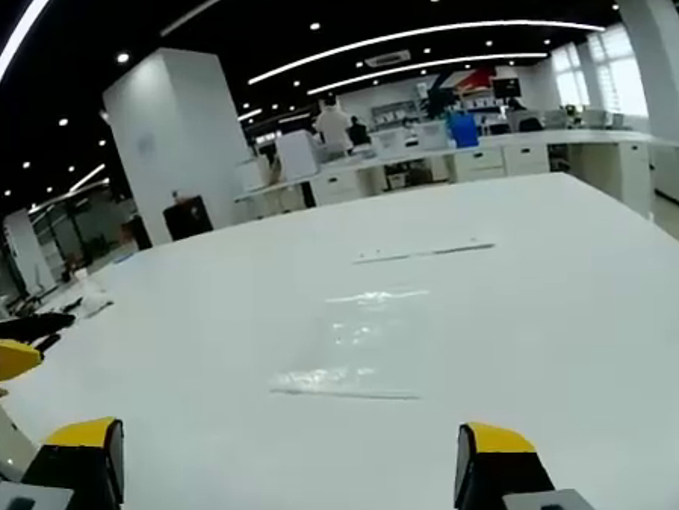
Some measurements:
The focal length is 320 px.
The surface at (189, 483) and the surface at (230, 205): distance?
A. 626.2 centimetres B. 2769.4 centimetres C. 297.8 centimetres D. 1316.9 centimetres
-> C
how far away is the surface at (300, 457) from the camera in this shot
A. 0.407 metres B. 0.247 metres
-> B
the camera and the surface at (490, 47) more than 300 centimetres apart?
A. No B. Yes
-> B
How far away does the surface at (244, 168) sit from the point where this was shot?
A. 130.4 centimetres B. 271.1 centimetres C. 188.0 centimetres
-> B
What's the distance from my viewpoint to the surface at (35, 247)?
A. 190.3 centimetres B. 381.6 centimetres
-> B
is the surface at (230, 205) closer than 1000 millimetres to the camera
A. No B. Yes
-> A
